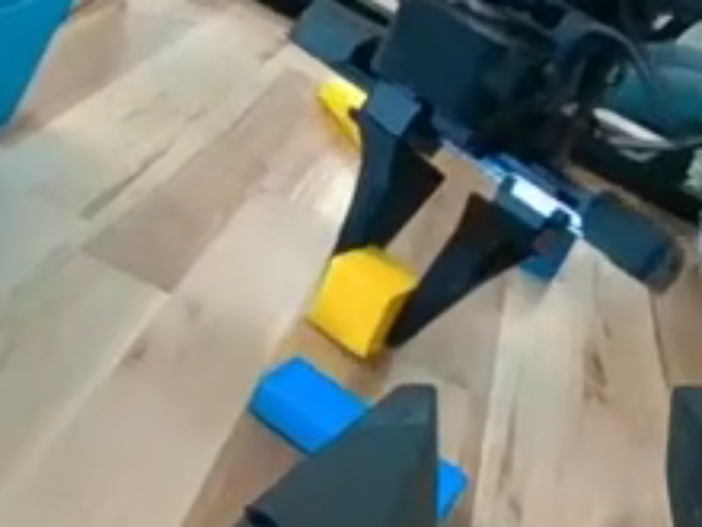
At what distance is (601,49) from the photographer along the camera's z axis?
1.159 ft

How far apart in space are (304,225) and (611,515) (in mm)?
193

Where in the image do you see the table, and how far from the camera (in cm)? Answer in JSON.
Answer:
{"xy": [167, 404], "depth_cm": 34.6}

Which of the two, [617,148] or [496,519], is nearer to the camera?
[496,519]

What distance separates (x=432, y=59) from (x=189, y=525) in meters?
0.178

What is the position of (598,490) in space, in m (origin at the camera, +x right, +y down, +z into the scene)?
(0.099, 0.090, 0.403)

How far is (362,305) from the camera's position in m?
0.409

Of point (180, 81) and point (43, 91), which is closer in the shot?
point (43, 91)

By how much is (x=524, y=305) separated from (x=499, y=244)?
103mm

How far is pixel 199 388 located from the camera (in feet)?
1.183

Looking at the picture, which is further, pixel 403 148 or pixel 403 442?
pixel 403 148

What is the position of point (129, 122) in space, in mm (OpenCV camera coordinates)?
(-102, -66, 499)

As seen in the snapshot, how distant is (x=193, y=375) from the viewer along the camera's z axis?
14.32 inches

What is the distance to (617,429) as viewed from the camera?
0.450 metres

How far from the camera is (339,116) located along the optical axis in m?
0.607

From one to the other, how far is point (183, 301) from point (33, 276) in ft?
0.177

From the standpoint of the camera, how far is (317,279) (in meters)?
0.451

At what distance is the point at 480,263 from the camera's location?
418mm
